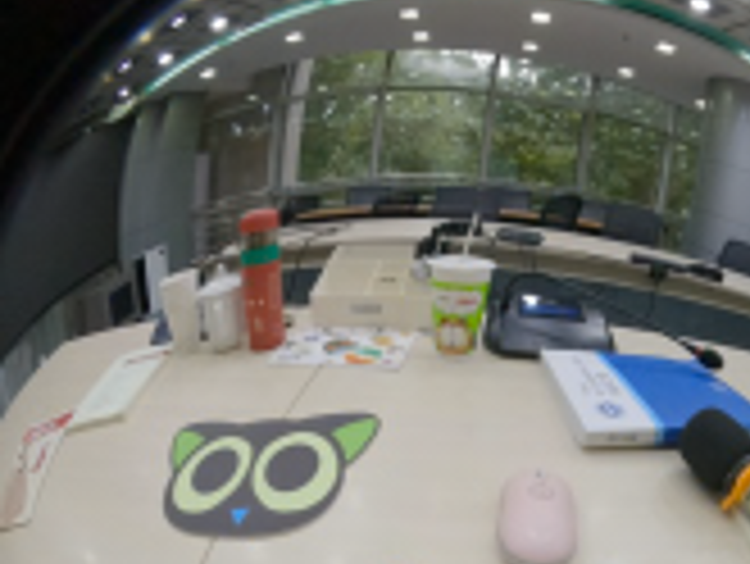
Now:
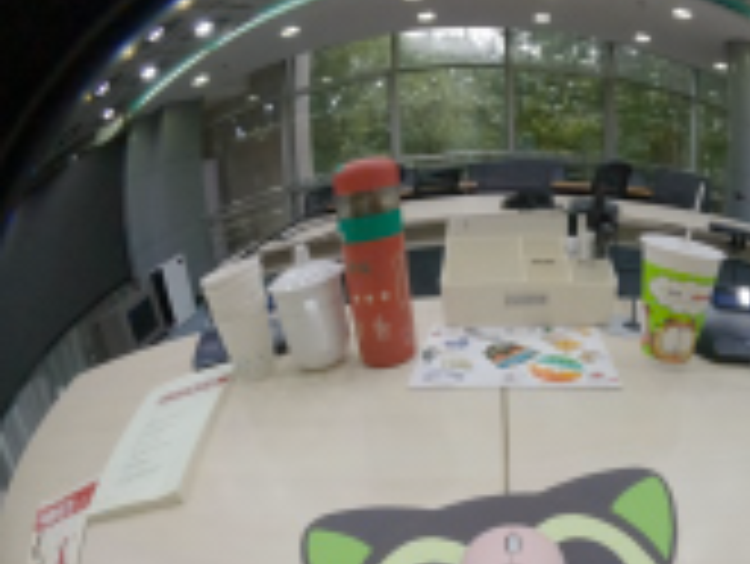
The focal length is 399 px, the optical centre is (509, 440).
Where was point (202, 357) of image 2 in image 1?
[159, 336]
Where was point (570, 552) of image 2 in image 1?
[291, 448]
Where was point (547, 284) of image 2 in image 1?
[385, 296]
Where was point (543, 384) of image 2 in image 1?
[346, 365]
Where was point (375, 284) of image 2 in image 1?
[256, 294]
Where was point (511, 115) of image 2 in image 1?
[485, 143]
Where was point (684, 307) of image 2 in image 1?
[452, 309]
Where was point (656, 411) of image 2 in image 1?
[413, 384]
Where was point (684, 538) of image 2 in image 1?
[372, 455]
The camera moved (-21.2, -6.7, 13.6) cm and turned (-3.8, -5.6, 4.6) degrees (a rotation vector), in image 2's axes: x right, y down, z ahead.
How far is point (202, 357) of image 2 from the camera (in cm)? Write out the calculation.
In image 1: (159, 336)
Lens distortion: too large to triangulate
Depth by eye ≈ 43.8 cm
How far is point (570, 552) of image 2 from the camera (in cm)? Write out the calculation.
In image 1: (291, 448)
Lens distortion: too large to triangulate
Depth by eye ≈ 23.4 cm
